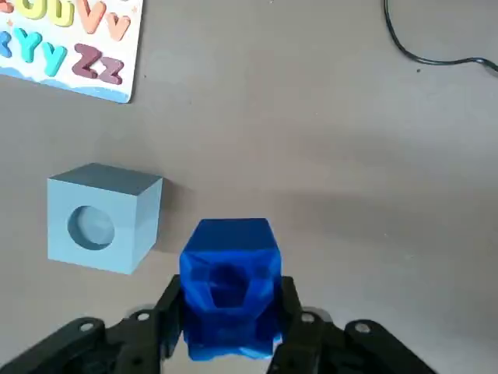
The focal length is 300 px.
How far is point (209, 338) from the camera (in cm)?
12.5
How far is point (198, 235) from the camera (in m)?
0.162
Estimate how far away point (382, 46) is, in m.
0.321
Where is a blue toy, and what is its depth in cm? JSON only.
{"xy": [230, 262], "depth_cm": 13.6}
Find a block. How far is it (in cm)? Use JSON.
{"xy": [103, 206], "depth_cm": 29.9}
